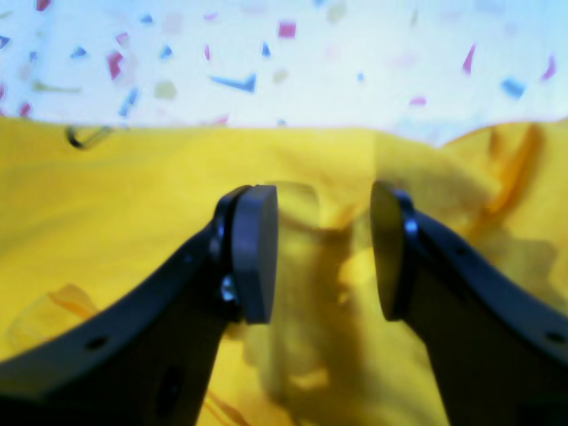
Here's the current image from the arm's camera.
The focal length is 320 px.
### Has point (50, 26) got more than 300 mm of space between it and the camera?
no

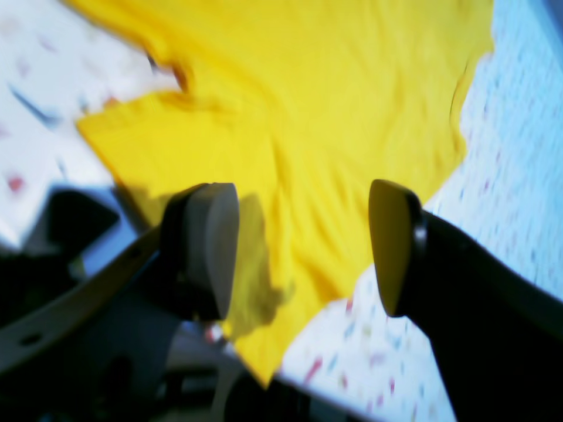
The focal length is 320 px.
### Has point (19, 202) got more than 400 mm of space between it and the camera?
no

